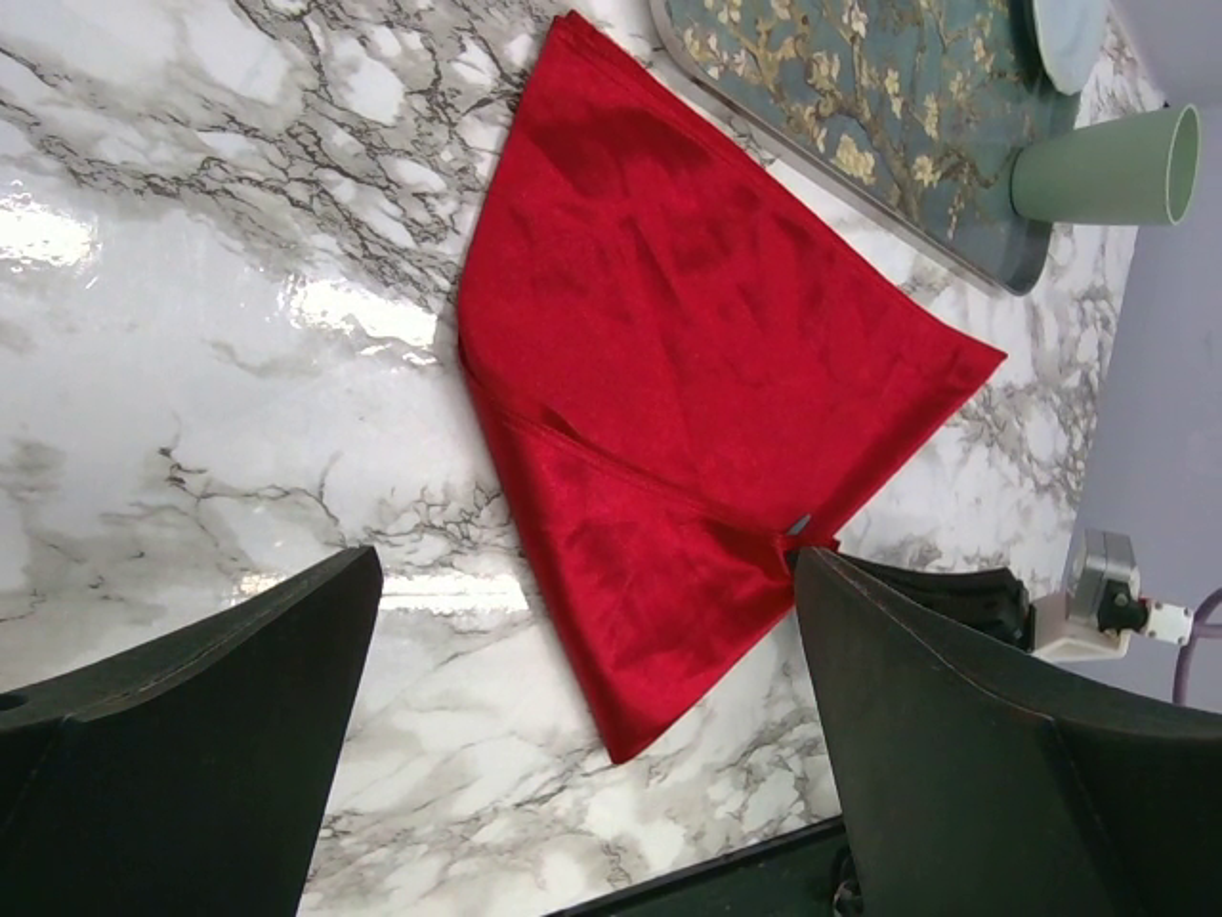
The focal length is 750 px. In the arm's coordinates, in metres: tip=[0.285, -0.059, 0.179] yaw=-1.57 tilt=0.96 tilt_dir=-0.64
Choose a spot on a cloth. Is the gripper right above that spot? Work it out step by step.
Cloth: at (697, 377)
Spot straight below the gripper: (308, 464)
Gap right in the image: about 0.200 m
Gap up in the image: about 0.026 m
Image right, in the arm's axes = (cos(yaw), sin(yaw)) = (cos(-1.57), sin(-1.57)) = (0.001, -1.000)
Image up, in the arm's axes = (-sin(yaw), cos(yaw)) = (1.000, 0.001)
Move = gap right * image right + gap up * image up = 0.200 * (0.001, -1.000) + 0.026 * (1.000, 0.001) = (0.026, -0.200) m
New position = tip + move = (0.285, -0.059) + (0.026, -0.200) = (0.311, -0.259) m
Distance to move = sqrt(0.026^2 + (-0.200)^2) = 0.202 m
Lined up (within 0.02 m)? 0.202 >= 0.02, so no
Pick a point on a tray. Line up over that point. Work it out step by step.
Tray: at (909, 100)
Spot straight below the gripper: (308, 464)
Gap right in the image: about 0.376 m
Gap up in the image: about 0.195 m
Image right, in the arm's axes = (cos(yaw), sin(yaw)) = (cos(-1.57), sin(-1.57)) = (0.001, -1.000)
Image up, in the arm's axes = (-sin(yaw), cos(yaw)) = (1.000, 0.001)
Move = gap right * image right + gap up * image up = 0.376 * (0.001, -1.000) + 0.195 * (1.000, 0.001) = (0.195, -0.376) m
New position = tip + move = (0.285, -0.059) + (0.195, -0.376) = (0.480, -0.435) m
Distance to move = sqrt(0.195^2 + (-0.376)^2) = 0.424 m
Already lined up (within 0.02 m)? 0.424 >= 0.02, so no
